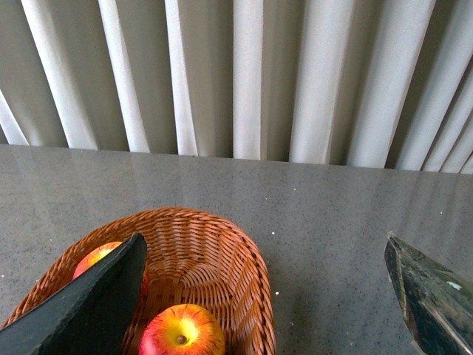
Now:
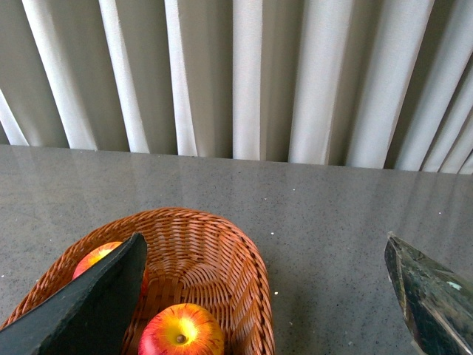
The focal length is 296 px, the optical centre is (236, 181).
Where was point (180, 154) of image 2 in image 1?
[181, 153]
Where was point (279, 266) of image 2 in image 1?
[280, 266]
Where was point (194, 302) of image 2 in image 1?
[195, 302]
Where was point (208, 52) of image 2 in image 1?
[208, 51]
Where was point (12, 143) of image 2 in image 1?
[11, 143]
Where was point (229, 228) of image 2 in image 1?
[230, 228]
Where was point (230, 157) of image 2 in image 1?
[230, 156]
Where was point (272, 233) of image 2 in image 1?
[273, 233]
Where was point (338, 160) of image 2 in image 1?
[338, 159]
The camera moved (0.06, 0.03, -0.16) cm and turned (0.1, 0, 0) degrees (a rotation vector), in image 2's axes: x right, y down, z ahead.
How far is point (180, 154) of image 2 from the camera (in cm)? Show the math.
Same point in image 1: (181, 153)
Lens distortion: small
Corrected for the turn = (181, 153) rotated by (-0.1, 0, 0) degrees = (181, 154)
Disparity in x = 181 − 180 = 1 px, too small to triangulate
Depth ≈ 69.4 cm
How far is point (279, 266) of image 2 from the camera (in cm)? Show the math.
Same point in image 1: (280, 266)
Lens distortion: small
Corrected for the turn = (280, 266) rotated by (-0.1, 0, 0) degrees = (280, 267)
Disparity in x = 280 − 279 = 1 px, too small to triangulate
Depth ≈ 41.1 cm
